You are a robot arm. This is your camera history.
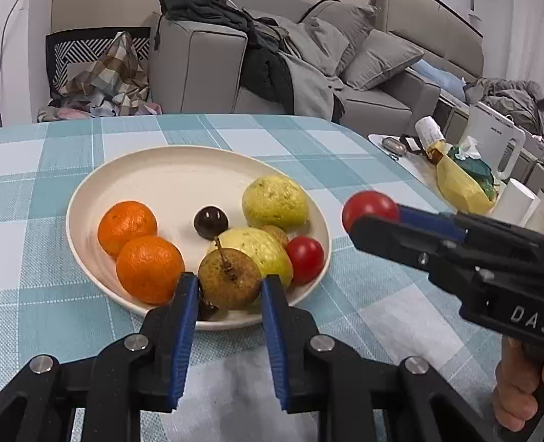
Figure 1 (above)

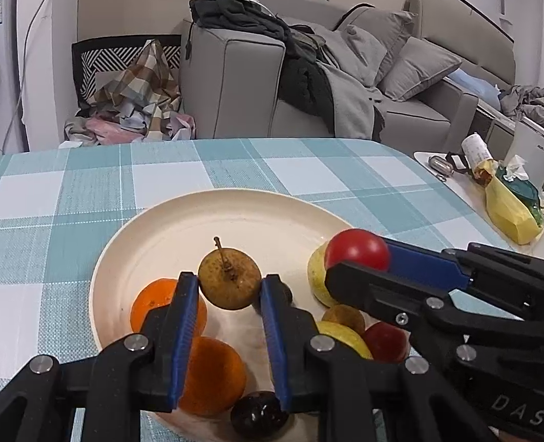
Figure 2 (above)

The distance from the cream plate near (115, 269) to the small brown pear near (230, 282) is 13.0 cm.
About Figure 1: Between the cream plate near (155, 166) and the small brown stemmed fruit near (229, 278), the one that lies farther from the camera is the cream plate.
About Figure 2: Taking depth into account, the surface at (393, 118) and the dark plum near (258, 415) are 151.5 cm apart.
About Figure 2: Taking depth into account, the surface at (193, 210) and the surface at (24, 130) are 132.4 cm apart.
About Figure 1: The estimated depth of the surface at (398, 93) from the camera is 186.3 cm.
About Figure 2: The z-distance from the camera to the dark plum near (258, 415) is 15.0 cm.
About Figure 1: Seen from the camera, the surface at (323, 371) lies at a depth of 7.0 cm.
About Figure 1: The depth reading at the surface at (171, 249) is 21.3 cm.
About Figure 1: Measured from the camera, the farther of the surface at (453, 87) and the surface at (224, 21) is the surface at (453, 87).
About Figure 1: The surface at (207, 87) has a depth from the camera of 110.9 cm.
